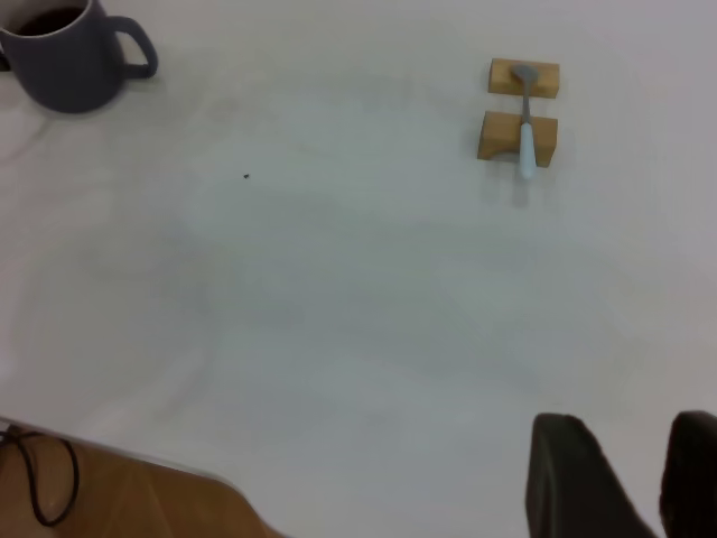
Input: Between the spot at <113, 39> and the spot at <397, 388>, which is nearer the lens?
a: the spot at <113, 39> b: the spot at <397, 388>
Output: b
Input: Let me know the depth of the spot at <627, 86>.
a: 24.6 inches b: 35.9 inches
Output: a
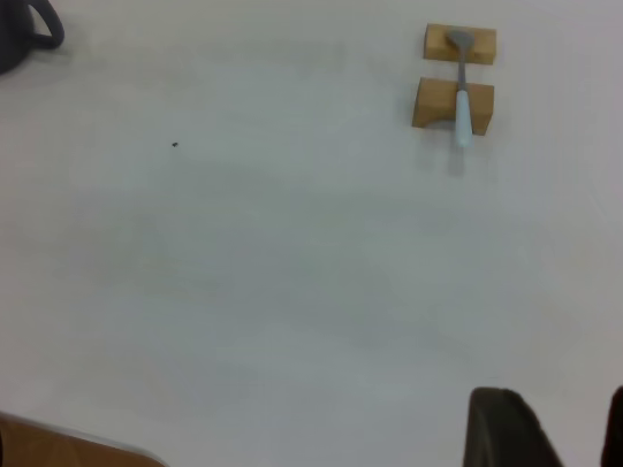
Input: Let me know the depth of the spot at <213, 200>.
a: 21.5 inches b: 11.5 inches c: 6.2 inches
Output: a
